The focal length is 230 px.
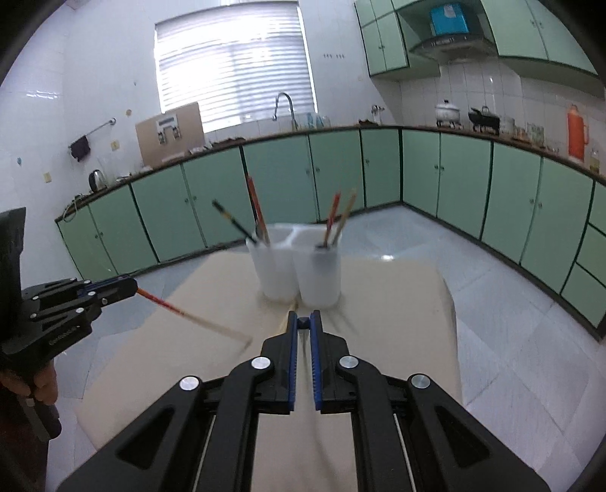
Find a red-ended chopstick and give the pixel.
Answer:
(189, 316)

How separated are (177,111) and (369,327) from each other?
1899mm

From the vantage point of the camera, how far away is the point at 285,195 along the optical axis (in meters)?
1.687

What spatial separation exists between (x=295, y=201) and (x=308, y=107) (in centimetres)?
104.2

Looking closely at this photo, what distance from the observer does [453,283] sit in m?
1.077

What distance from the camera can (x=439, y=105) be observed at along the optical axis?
135.4 cm

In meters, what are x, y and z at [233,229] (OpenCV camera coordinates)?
(-0.523, -0.213, 1.706)

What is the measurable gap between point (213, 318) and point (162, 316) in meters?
0.134

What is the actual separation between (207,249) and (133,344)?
4.705ft

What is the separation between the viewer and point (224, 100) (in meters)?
1.651

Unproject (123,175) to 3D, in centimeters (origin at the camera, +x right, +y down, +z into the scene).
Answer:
(-168.5, -77.5, 159.8)

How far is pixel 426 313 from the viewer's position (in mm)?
343

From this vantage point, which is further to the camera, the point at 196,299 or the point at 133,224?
the point at 133,224

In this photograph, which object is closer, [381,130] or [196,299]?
[196,299]

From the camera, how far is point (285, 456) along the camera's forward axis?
18.8 centimetres

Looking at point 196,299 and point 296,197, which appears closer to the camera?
point 196,299

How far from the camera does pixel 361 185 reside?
1856 mm

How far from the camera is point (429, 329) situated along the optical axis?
314 millimetres
